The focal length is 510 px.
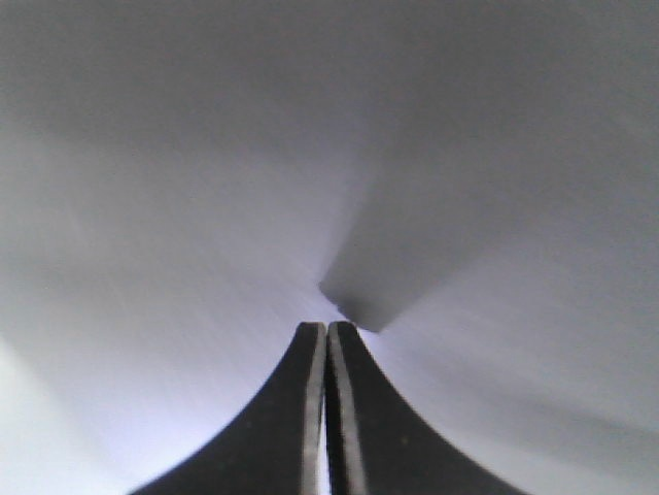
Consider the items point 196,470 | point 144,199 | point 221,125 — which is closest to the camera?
point 196,470

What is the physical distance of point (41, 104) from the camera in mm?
121

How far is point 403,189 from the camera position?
0.329ft

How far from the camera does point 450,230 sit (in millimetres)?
102

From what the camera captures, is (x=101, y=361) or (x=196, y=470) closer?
(x=196, y=470)

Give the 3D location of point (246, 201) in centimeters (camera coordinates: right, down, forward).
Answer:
(-2.0, -0.7, 11.8)

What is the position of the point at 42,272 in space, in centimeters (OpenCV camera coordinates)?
(-9.6, 1.3, 17.0)

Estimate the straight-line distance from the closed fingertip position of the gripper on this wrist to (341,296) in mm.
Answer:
15

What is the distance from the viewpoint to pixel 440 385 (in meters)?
0.133

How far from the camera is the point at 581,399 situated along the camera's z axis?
0.382ft

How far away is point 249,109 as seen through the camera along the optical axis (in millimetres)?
103

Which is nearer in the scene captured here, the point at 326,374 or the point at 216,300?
the point at 326,374

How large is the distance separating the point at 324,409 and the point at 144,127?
73 mm

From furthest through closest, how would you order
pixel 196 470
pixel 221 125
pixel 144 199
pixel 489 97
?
pixel 144 199 > pixel 221 125 > pixel 489 97 > pixel 196 470

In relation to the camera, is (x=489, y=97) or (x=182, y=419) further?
(x=182, y=419)

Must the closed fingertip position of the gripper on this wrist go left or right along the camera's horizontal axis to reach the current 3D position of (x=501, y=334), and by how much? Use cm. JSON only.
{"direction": "right", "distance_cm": 3.8}

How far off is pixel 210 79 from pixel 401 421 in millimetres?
72

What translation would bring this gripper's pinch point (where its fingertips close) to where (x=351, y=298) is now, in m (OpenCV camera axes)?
(0.005, -0.014, 0.005)

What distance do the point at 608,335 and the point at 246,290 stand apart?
8.6cm

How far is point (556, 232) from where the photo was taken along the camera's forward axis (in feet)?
0.308

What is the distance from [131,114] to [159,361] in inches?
3.91

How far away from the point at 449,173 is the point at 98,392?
7.52 inches

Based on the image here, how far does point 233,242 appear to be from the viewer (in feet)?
0.420

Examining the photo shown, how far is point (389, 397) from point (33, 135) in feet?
0.357

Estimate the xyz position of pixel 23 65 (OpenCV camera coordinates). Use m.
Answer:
(-0.070, -0.038, 0.115)

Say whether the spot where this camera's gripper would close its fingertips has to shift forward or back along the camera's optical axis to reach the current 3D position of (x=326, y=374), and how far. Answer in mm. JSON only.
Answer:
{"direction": "back", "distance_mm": 21}

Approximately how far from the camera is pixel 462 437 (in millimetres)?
137
